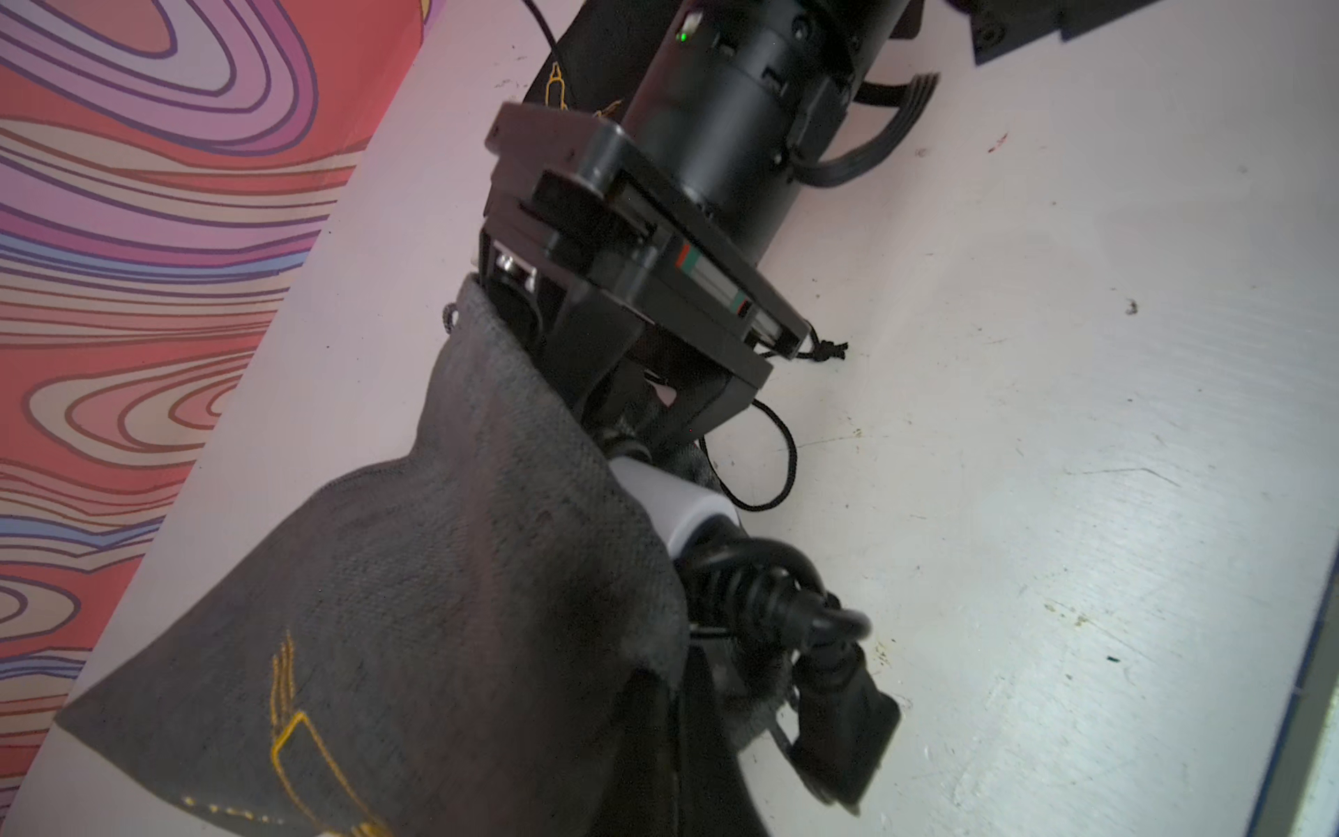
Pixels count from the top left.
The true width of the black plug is 2.2 centimetres.
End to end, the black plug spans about 3.4 centimetres.
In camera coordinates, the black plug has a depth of 10.1 centimetres.
